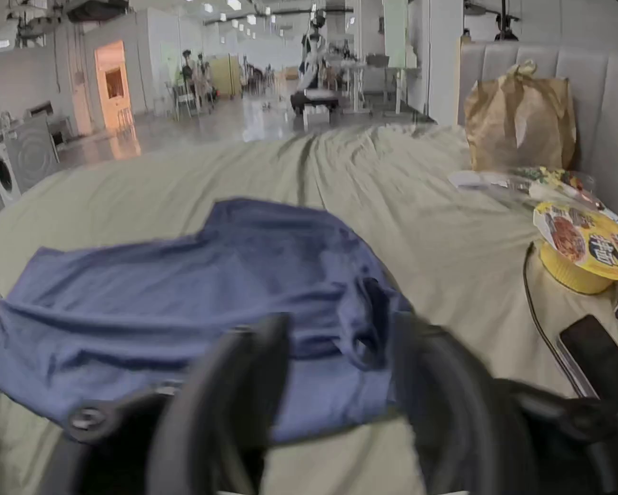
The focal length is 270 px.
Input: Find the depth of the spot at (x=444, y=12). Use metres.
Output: 1.79 meters.
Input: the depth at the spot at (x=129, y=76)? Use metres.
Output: 4.95 meters.
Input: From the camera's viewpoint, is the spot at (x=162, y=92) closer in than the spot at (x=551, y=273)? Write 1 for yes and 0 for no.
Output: 0
